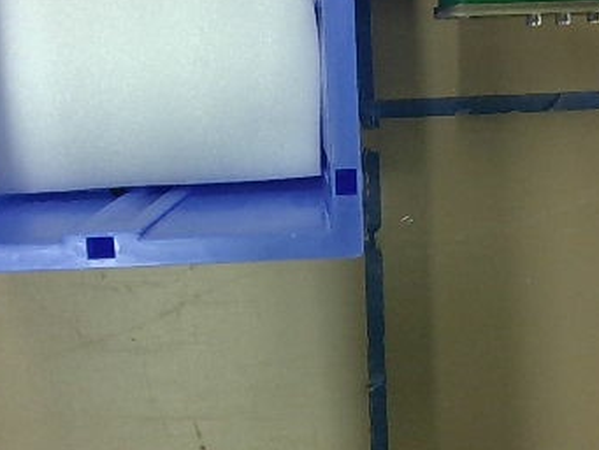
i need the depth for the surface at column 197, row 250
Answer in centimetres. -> 31.7
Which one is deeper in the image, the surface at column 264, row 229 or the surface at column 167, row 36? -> surface at column 167, row 36
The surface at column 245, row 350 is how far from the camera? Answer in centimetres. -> 46.8
